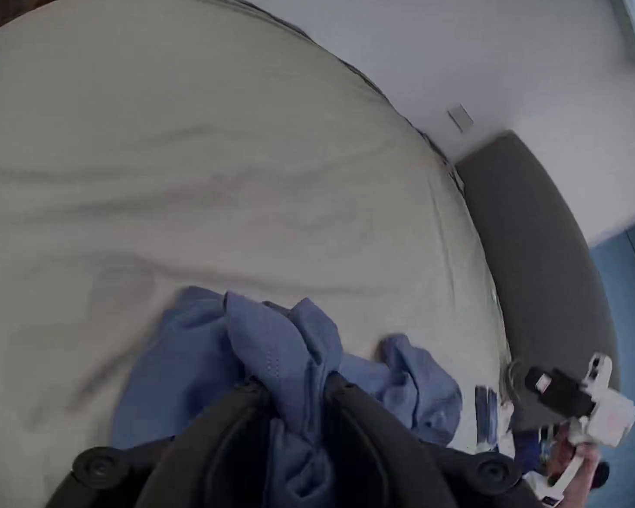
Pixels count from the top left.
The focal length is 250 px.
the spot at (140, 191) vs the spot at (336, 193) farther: the spot at (336, 193)
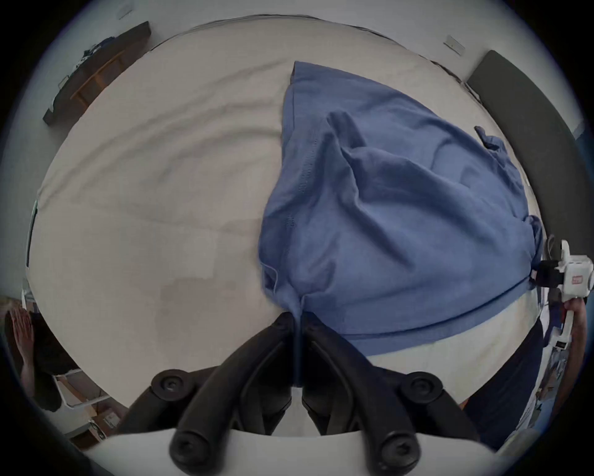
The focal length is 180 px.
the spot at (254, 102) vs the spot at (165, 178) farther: the spot at (254, 102)
